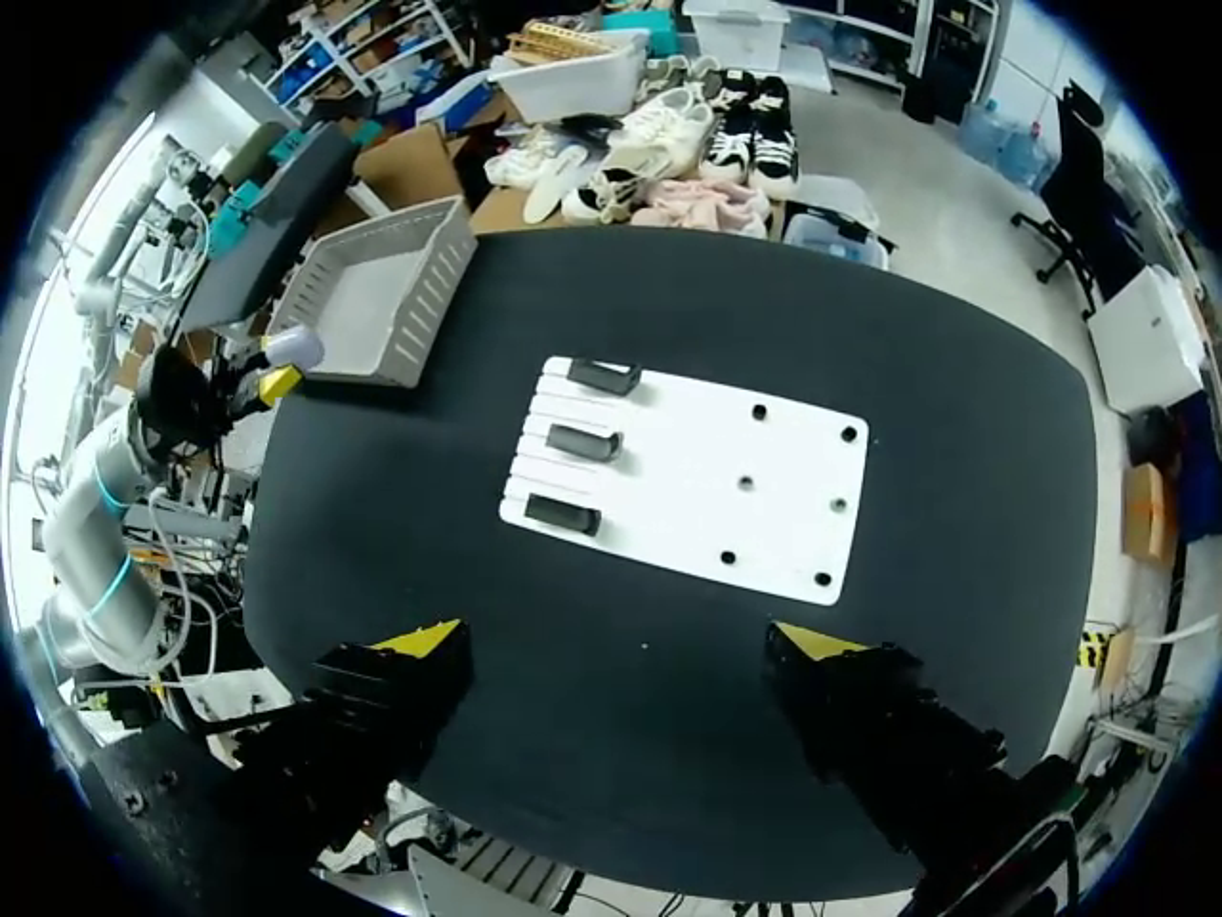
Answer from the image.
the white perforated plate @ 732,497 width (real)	16.0 centimetres.
